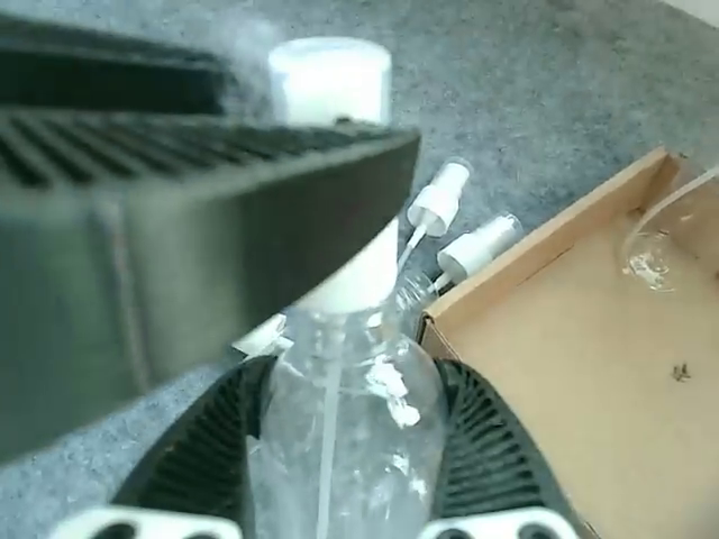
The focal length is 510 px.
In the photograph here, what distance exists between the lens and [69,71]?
0.218 feet

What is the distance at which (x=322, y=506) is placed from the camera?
10.9 centimetres

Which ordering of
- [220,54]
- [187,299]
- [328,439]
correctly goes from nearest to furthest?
[187,299]
[328,439]
[220,54]

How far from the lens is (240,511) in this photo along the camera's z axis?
3.11 inches

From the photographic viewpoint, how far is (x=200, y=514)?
0.07 m

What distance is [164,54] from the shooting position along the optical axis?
0.07 m

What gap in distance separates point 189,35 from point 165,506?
13.83 inches

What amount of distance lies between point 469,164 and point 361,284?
0.20 meters

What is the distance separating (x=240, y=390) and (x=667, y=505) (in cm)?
18.8

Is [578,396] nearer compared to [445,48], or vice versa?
[578,396]

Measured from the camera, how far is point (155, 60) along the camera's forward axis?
73 millimetres

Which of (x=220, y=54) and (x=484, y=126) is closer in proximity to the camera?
(x=484, y=126)

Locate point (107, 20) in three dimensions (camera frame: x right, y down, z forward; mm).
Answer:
(-187, -176, 358)

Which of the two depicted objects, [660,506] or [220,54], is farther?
[220,54]

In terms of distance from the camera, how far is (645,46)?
34.6cm

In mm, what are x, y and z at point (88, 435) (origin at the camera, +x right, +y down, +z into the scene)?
(-121, 71, 217)

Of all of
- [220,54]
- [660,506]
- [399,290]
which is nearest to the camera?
[660,506]

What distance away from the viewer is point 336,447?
0.338ft

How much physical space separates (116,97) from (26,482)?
8.07 inches

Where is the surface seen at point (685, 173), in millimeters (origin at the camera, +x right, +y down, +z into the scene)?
(149, -46, 242)

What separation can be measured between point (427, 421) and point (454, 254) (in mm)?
142

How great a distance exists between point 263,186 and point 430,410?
0.230 feet

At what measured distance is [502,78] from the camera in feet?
1.08
